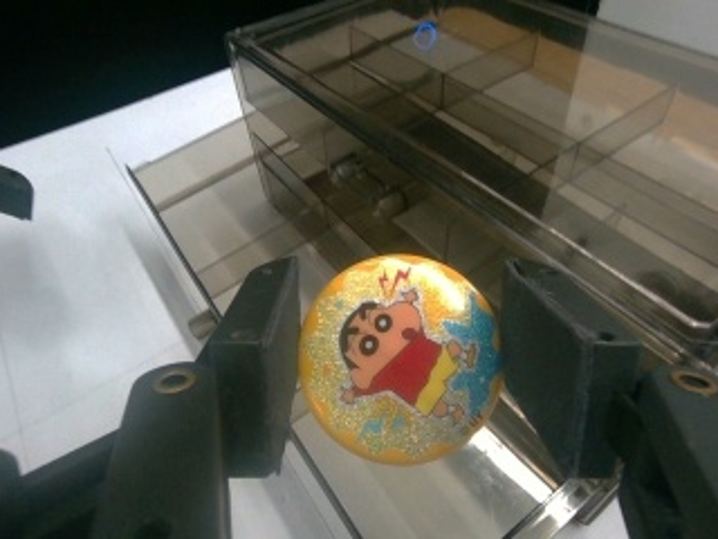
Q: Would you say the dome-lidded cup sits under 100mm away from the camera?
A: no dome-lidded cup in view
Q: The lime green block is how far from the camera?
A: not in view
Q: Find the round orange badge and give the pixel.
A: <400, 358>
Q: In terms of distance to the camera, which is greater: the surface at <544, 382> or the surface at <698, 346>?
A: the surface at <698, 346>
